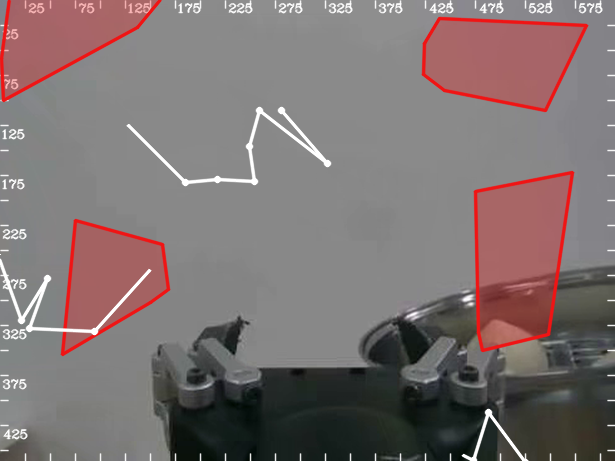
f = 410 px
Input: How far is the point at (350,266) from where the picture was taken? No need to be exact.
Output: Around 64 cm.
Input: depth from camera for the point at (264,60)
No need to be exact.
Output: Around 63 cm.
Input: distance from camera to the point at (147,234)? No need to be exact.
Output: Around 63 cm.
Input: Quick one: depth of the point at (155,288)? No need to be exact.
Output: Around 63 cm.
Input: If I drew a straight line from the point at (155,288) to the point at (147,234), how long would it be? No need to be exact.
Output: Around 8 cm.
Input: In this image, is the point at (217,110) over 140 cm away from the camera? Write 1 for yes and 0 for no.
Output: 0
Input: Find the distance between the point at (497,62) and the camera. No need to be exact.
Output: Around 64 cm.
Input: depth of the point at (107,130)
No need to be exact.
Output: Around 62 cm.
